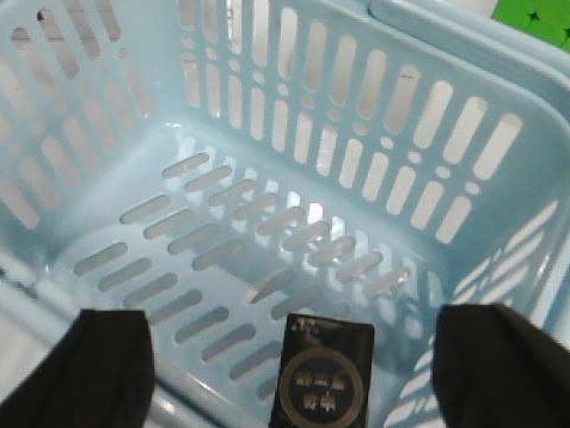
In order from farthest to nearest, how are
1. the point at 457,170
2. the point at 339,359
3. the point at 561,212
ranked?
the point at 339,359 → the point at 457,170 → the point at 561,212

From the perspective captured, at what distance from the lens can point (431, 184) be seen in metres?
0.37

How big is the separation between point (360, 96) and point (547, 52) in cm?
10.4

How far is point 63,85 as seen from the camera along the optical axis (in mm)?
352

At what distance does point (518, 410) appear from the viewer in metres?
0.09

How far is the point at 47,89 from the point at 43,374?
0.948 feet

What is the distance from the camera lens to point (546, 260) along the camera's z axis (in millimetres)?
233

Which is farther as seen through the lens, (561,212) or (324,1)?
(324,1)

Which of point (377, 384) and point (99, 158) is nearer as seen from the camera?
point (377, 384)

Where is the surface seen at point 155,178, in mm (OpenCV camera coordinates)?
(-97, -27, 441)

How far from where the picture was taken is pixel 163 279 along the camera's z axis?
1.323ft

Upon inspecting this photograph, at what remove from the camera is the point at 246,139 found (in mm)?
441

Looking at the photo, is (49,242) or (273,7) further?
(49,242)

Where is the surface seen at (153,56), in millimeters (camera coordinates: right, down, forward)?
(-91, -109, 403)

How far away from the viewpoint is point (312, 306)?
399mm

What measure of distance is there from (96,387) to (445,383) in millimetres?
61

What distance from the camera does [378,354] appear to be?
0.39 m

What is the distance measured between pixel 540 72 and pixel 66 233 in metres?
0.32

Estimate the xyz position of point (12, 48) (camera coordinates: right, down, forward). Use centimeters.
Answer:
(-14.3, -8.7, 30.8)

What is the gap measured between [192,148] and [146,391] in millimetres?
359

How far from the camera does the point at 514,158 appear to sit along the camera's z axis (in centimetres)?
30.3

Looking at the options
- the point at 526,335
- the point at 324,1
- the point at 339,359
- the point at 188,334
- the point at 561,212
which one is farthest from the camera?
the point at 188,334

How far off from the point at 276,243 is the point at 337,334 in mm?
87
